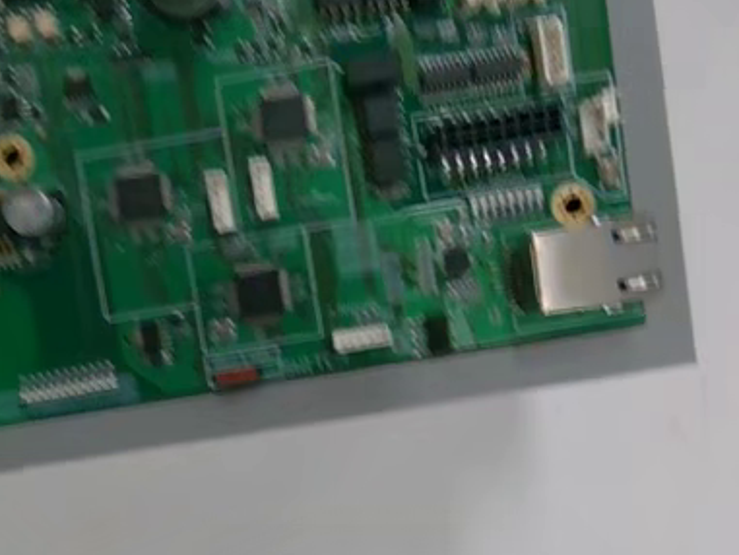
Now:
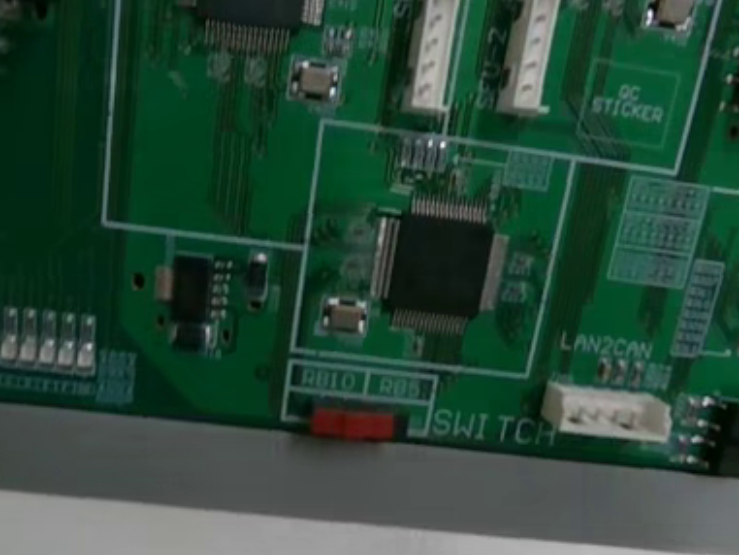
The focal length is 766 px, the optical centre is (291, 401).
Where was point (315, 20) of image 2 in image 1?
[170, 207]
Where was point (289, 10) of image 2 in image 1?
[159, 207]
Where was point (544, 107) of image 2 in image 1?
[278, 212]
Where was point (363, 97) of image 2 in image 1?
[200, 232]
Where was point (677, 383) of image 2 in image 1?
[398, 314]
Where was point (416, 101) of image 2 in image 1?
[217, 226]
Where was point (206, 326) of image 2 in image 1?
[162, 351]
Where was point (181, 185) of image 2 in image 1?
[134, 292]
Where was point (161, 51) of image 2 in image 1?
[111, 239]
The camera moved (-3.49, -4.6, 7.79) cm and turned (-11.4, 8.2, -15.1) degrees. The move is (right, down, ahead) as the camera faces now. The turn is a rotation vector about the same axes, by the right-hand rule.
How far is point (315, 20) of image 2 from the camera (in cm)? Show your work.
In image 1: (170, 207)
Lens distortion: small
Without the rotation = (170, 207) rotated by (11.4, -8.2, 15.1) degrees = (124, -18)
Parallax in x = 124 − 315 = -191 px
Pixels from centre = 124 − 291 = -167 px
Depth = (focal length × move right − pixels from centre × move ahead) / parallax = (766 × (-3.49) − (-167) × 7.79) / (-191) = (-2673.34 − (-1300.93)) / (-191) = -1372.41 / (-191) = 7.2 cm
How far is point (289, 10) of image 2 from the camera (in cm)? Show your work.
In image 1: (159, 207)
Lens distortion: small
Without the rotation = (159, 207) rotated by (11.4, -8.2, 15.1) degrees = (112, -22)
Parallax in x = 112 − 289 = -177 px
Pixels from centre = 112 − 291 = -179 px
Depth = (focal length × move right − pixels from centre × move ahead) / parallax = (766 × (-3.49) − (-179) × 7.79) / (-177) = (-2673.34 − (-1394.41)) / (-177) = -1278.93 / (-177) = 7.2 cm
